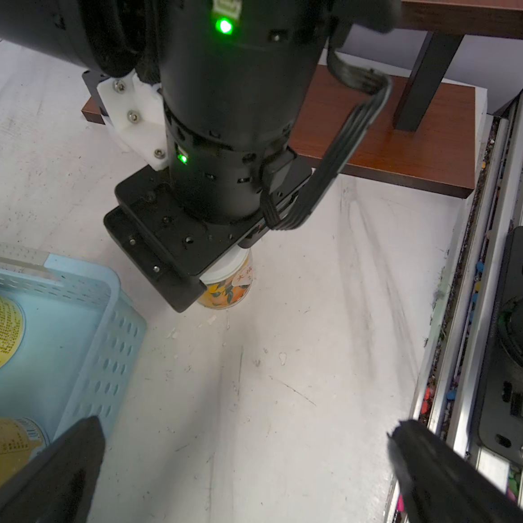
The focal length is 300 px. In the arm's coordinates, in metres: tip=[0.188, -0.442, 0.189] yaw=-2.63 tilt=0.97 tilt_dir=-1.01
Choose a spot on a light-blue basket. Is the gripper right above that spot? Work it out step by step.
Light-blue basket: at (89, 279)
Spot straight below the gripper: (267, 438)
Error right in the picture ≈ -0.126 m
Error up in the picture ≈ 0.097 m
Picture right, in the arm's axes = (cos(yaw), sin(yaw)) = (cos(-2.63), sin(-2.63)) = (-0.872, -0.490)
Picture up, in the arm's axes = (-sin(yaw), cos(yaw)) = (0.490, -0.872)
Move = error right · picture right + error up · picture up = -0.126 · (-0.872, -0.490) + 0.097 · (0.490, -0.872) = (0.157, -0.023) m
Target = tip + move = (0.188, -0.442) + (0.157, -0.023) = (0.345, -0.465) m
Distance to move = √(0.157² + (-0.023)²) = 0.159 m
Lined up (within 0.02 m)? 0.159 ≥ 0.02, so no
